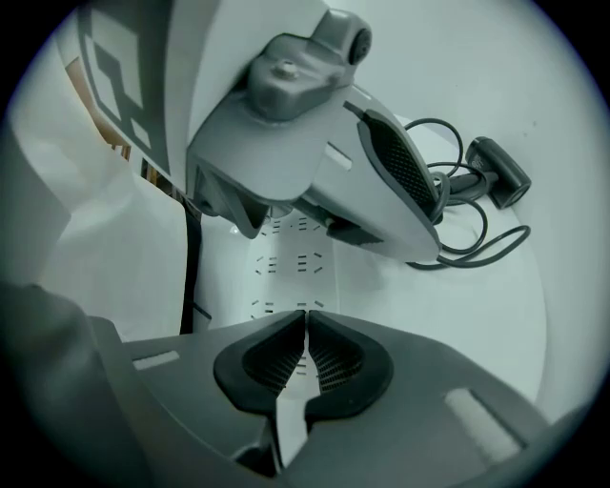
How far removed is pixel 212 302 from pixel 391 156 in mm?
248

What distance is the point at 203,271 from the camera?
18.1cm

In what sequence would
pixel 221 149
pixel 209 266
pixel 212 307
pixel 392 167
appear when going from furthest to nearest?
pixel 209 266
pixel 212 307
pixel 392 167
pixel 221 149

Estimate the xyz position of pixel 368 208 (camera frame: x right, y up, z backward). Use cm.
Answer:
(2.8, 1.5, -6.2)

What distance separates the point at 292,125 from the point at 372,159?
40 mm

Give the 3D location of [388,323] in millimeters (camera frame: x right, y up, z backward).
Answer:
(79, -80, -118)

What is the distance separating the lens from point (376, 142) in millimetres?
90

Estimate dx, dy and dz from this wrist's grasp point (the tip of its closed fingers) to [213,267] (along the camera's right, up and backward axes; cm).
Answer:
(-12.4, 1.6, -7.4)

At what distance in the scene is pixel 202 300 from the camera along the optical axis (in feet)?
0.53

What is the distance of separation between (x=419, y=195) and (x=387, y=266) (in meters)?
0.08

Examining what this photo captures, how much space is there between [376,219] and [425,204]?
0.08 m

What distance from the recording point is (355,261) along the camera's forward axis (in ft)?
0.49

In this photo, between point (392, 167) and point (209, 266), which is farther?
point (209, 266)

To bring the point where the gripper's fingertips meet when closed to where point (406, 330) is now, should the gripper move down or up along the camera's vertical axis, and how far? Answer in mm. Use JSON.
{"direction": "down", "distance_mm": 34}

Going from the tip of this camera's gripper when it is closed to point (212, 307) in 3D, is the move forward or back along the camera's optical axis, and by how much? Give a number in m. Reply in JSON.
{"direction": "forward", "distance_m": 0.049}

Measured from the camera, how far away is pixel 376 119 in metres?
0.07

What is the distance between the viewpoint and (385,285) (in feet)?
0.44

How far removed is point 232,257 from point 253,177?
0.16 m

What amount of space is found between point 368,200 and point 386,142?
0.07 m

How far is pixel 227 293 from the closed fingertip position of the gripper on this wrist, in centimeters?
10.8

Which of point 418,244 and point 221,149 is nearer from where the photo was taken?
point 221,149

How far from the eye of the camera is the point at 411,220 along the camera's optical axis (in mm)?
75

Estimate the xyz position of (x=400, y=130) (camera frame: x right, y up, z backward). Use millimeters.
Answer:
(72, 85, -82)

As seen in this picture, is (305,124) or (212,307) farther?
(212,307)

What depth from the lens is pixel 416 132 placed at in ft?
0.77

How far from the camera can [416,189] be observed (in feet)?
0.32

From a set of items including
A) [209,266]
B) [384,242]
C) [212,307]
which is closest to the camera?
[384,242]
